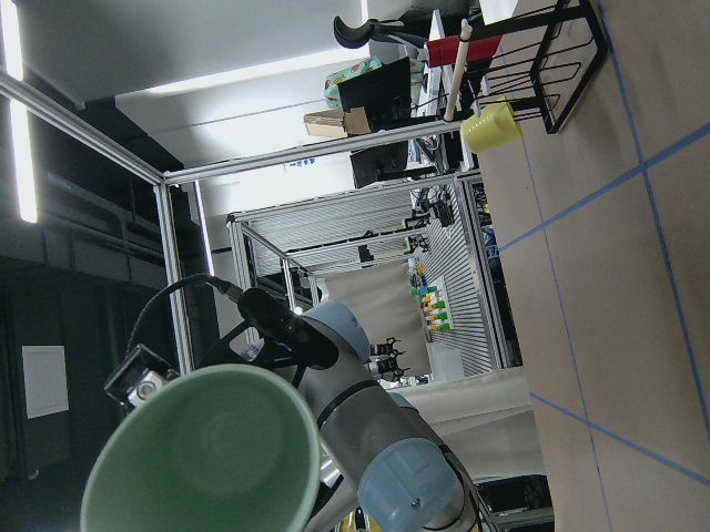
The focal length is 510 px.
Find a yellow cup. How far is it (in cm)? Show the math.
Pixel: (492, 130)
Edges: (465, 138), (513, 117)
Apparent size = √((513 - 465)² + (138 - 117)²) = 52 px
Real size ≈ 8.0 cm
Depth = focal length · real size / apparent size = 510 · 8.0 / 52 = 78.5 cm
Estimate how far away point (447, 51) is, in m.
1.272
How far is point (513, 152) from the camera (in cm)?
114.5
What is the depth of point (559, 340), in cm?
109.2
